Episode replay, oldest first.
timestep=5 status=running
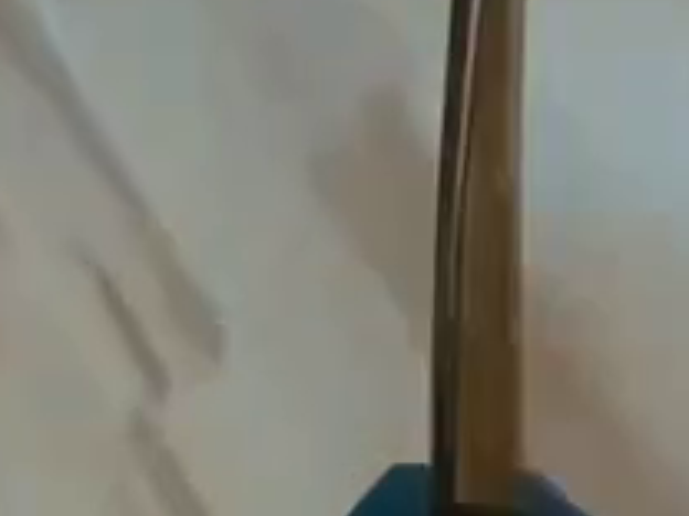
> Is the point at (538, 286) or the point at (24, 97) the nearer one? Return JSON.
{"answer": "point at (538, 286)"}
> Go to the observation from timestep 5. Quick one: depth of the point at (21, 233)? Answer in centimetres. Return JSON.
{"answer_cm": 33.9}
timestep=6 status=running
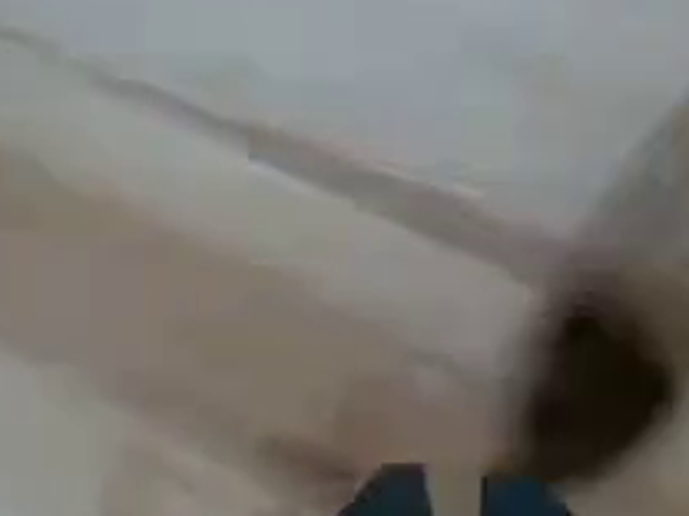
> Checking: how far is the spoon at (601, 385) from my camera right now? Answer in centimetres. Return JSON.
{"answer_cm": 13.7}
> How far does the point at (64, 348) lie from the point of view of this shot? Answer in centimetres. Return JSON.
{"answer_cm": 16.4}
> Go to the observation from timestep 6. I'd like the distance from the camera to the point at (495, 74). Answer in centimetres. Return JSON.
{"answer_cm": 13.5}
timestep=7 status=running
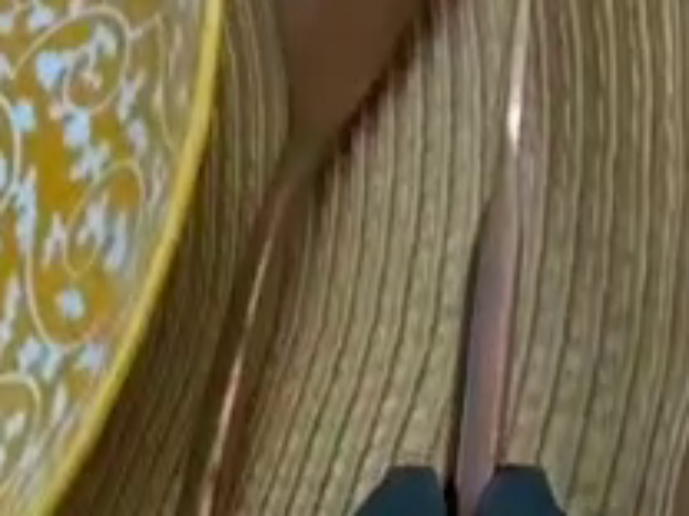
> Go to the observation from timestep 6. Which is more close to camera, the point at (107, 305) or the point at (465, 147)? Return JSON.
{"answer": "point at (465, 147)"}
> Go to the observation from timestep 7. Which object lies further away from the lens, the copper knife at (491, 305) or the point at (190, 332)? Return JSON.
{"answer": "point at (190, 332)"}
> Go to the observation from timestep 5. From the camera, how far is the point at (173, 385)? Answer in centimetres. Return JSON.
{"answer_cm": 30.8}
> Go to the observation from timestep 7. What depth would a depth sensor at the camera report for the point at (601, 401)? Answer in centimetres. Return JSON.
{"answer_cm": 11.8}
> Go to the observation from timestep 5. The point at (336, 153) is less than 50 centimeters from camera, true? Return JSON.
{"answer": true}
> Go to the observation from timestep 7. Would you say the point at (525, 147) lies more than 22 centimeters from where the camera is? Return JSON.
{"answer": false}
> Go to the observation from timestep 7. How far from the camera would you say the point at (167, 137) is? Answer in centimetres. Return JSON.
{"answer_cm": 17.3}
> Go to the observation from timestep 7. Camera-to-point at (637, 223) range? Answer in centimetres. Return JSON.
{"answer_cm": 12.2}
